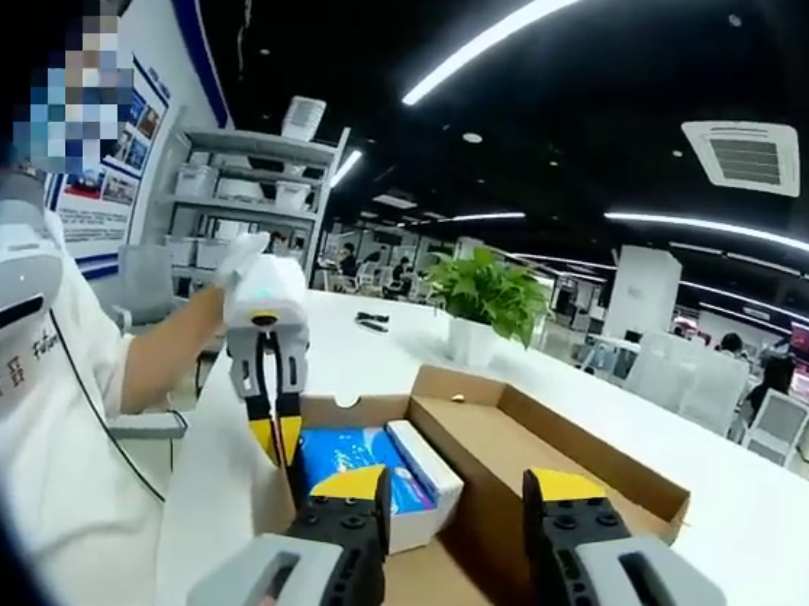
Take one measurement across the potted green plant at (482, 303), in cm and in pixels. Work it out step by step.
Real span ≈ 26.2 cm
Edges: (449, 313), (540, 288)
Apparent span = √((540 − 449)² + (313 − 288)²) = 94 px
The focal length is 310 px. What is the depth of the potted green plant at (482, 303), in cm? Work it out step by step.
Distance from the camera = focal length × real span ÷ apparent span = 310 × 26.2 ÷ 94 = 86.4 cm
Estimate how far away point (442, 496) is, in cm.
23.4
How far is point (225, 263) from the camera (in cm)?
19.2
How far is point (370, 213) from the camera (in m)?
5.09
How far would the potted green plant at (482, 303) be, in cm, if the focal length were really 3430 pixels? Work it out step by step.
Distance from the camera = focal length × real span ÷ apparent span = 3430 × 26.2 ÷ 94 = 956.0 cm
